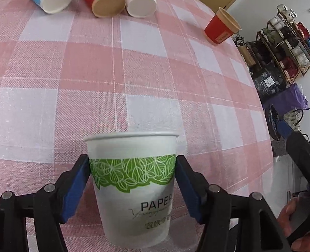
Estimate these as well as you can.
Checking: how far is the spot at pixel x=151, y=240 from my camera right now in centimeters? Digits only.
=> 9.3
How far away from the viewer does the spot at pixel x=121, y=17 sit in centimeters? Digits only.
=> 22.4
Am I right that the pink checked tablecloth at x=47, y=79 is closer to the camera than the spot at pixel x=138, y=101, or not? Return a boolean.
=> true
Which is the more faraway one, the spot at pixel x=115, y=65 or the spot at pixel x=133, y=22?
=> spot at pixel x=133, y=22
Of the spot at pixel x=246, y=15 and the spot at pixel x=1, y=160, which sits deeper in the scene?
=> spot at pixel x=246, y=15
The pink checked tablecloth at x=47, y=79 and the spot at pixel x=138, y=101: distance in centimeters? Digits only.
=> 11.3
